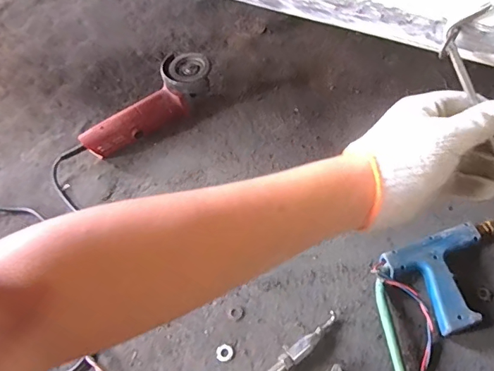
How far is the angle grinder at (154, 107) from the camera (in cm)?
84.6
